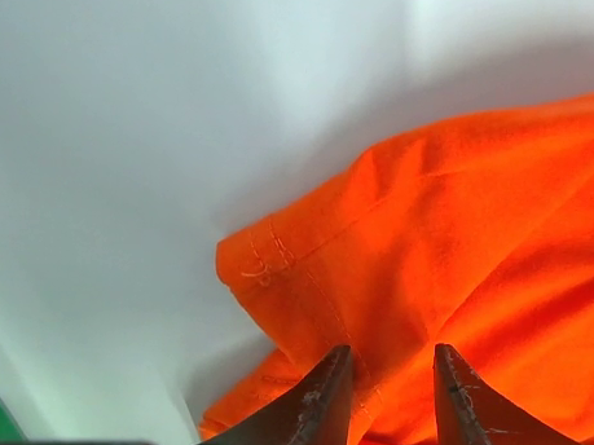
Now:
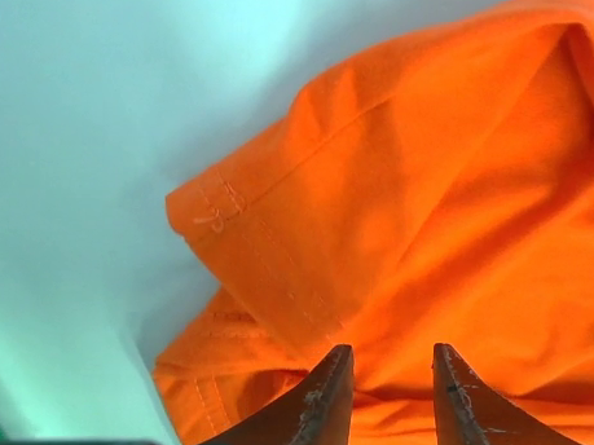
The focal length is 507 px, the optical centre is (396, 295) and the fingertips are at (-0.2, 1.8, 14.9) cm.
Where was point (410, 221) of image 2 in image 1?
[462, 286]
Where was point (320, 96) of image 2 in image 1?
[385, 158]
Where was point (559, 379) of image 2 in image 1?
out of view
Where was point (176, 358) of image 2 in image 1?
[222, 417]
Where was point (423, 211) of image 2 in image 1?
[476, 278]
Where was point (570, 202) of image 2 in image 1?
out of view
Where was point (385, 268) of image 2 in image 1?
[431, 329]
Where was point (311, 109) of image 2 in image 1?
[373, 169]
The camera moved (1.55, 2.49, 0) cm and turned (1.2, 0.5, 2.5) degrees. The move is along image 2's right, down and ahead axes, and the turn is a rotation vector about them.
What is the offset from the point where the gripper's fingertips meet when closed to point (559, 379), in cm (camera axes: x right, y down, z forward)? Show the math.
In image 1: out of view, so can't triangulate
Estimated depth: about 20.4 cm
Right of the camera = (x - centre x) * depth / focal length = (559 - 396) * 20.4 / 507 = 6.6 cm
Down from the camera = (y - centre y) * depth / focal length = (379 - 295) * 20.4 / 507 = 3.4 cm
From the fingertips = (right, down, depth) - fingertips = (6.6, 3.4, 20.4) - (-0.2, 1.8, 14.9) = (6.8, 1.6, 5.5) cm
Is that point where the fingertips would close? no
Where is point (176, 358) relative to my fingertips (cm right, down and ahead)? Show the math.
In image 1: (222, 417)
Lens distortion: small
With the camera's turn undone = (222, 417) rotated by (-1.2, -0.5, -2.5) degrees = (222, 436)
Parallax in y = 436 - 358 = 78 px
Pixels from centre = 436 - 295 = 141 px
Depth = (focal length * move down - pixels from centre * move ahead) / parallax = (507 * 2.49 - 141 * 0) / 78 = (1262.43 - 0) / 78 = 1262.43 / 78 = 16.2 cm
Right of the camera = (x - centre x) * depth / focal length = (176 - 396) * 16.2 / 507 = -7.0 cm
Down from the camera = (y - centre y) * depth / focal length = (358 - 295) * 16.2 / 507 = 2.0 cm
From the fingertips = (right, down, depth) - fingertips = (-7.0, 2.0, 16.2) - (-0.2, 1.8, 14.9) = (-6.8, 0.2, 1.3) cm
Is that point where the fingertips would close? no
